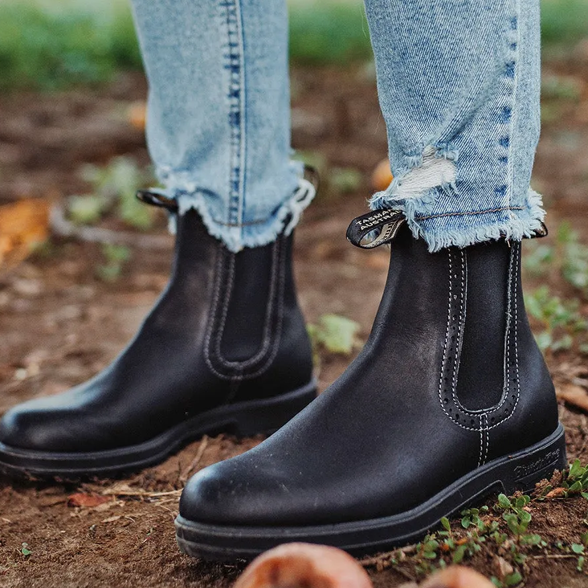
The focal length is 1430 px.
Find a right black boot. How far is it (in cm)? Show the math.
Pixel: (177, 369)
Opposite edges: (16, 477), (293, 289)
Size in pixels = sqrt((293 - 16)^2 + (477 - 289)^2) = 335 px
Actual size ≈ 24.8 cm
Depth = focal length * actual size / size in pixels = 1430 * 24.8 / 335 = 105.9 cm
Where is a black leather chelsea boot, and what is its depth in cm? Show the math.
Pixel: (399, 419)
Opposite edges: (208, 559), (524, 314)
Size in pixels = sqrt((524 - 208)^2 + (559 - 314)^2) = 400 px
Actual size ≈ 25.0 cm
Depth = focal length * actual size / size in pixels = 1430 * 25.0 / 400 = 89.4 cm
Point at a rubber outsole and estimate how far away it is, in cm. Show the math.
Pixel: (383, 526)
Opposite edges: (187, 553), (565, 467)
Size in pixels = sqrt((565 - 187)^2 + (553 - 467)^2) = 388 px
Actual size ≈ 23.8 cm
Depth = focal length * actual size / size in pixels = 1430 * 23.8 / 388 = 87.7 cm
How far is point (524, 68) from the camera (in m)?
0.857
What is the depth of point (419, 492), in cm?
88.2
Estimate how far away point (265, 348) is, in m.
1.086
